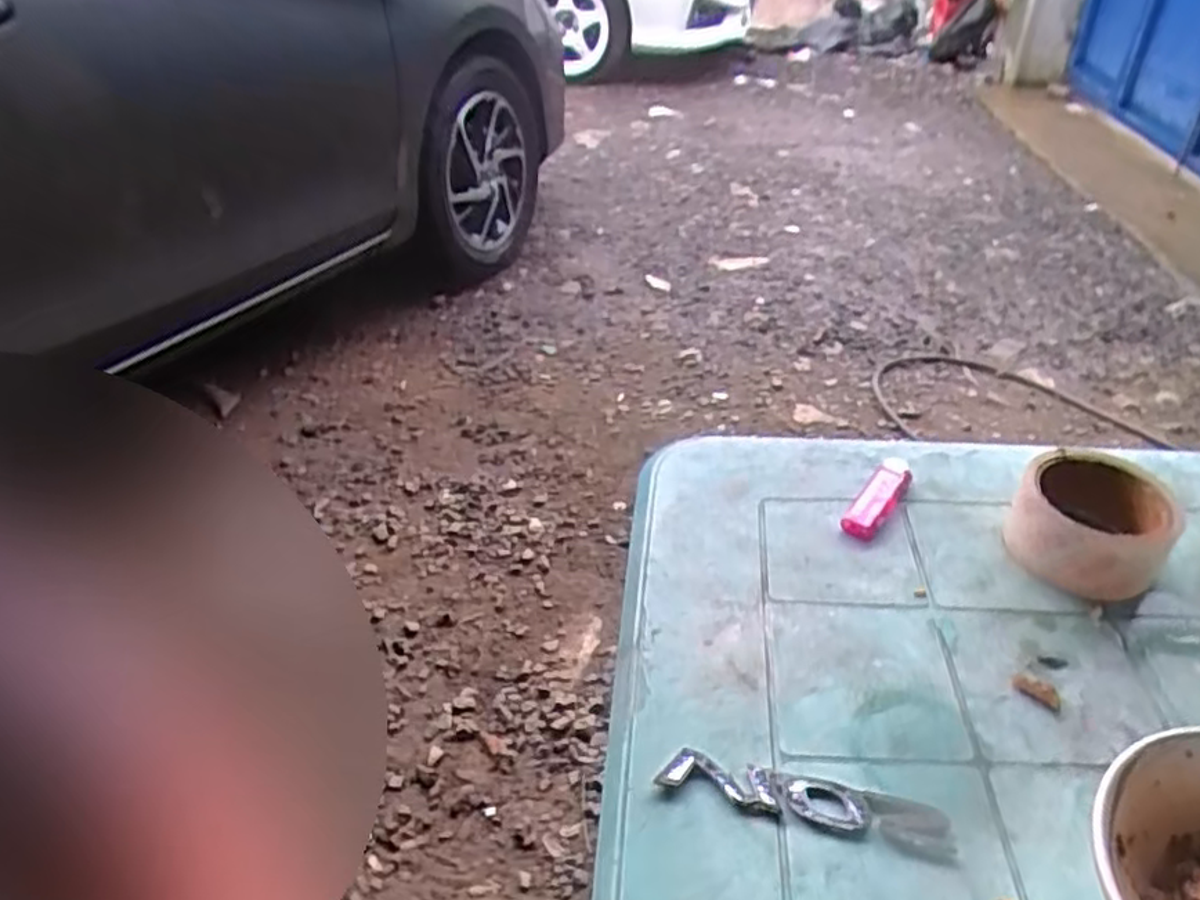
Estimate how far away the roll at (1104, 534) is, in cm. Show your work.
Opposite edges: (1017, 489), (1167, 558)
Physical span ≈ 10.6 cm
Apparent span = √((1167 - 1017)² + (558 - 489)²) = 165 px
Focal length ≈ 860 px
Distance = focal length × physical span / apparent span = 860 × 10.6 / 165 = 55.2 cm
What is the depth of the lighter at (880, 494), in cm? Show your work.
Opposite edges: (904, 461), (851, 537)
Physical span ≈ 6.3 cm
Apparent span = √((904 - 851)² + (537 - 461)²) = 93 px
Distance = focal length × physical span / apparent span = 860 × 6.3 / 93 = 58.3 cm
